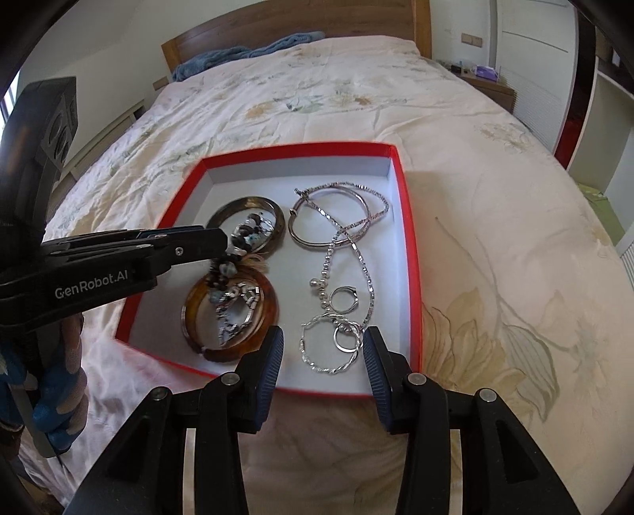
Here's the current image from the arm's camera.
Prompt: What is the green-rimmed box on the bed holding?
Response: The rim is red; it holds jewelry.

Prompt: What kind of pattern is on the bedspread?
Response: The bedspread has a floral pattern with flowers and leaves.

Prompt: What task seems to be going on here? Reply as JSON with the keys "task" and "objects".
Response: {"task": "handling or sorting jewelry in a shallow box using grippers", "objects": ["bracelets", "chain", "rings", "box"]}

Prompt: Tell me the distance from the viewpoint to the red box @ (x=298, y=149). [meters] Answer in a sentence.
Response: It's about 0.215m away.

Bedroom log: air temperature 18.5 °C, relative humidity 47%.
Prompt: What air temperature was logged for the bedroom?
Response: The logged air temperature was 18.5 °C.

